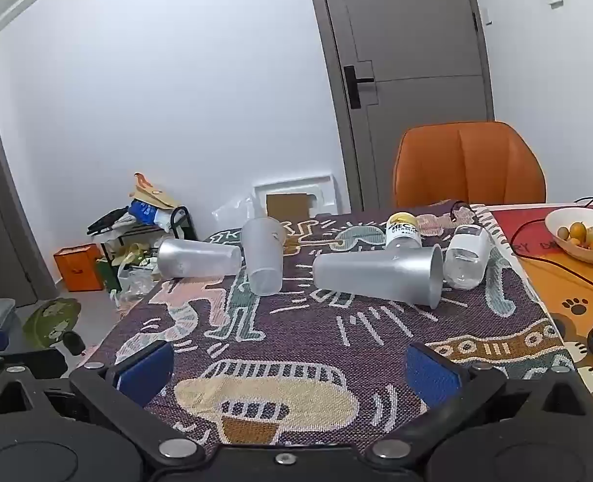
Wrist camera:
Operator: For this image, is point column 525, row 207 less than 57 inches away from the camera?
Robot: yes
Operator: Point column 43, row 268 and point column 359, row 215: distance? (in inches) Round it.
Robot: Straight line: 107 inches.
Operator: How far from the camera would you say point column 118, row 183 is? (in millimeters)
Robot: Point column 118, row 183 sits about 2209 millimeters away.
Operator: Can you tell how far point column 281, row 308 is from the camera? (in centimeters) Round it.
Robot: Roughly 54 centimeters.
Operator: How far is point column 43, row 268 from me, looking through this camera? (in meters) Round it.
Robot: I'd estimate 2.42 meters.
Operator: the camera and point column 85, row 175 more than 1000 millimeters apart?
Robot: yes
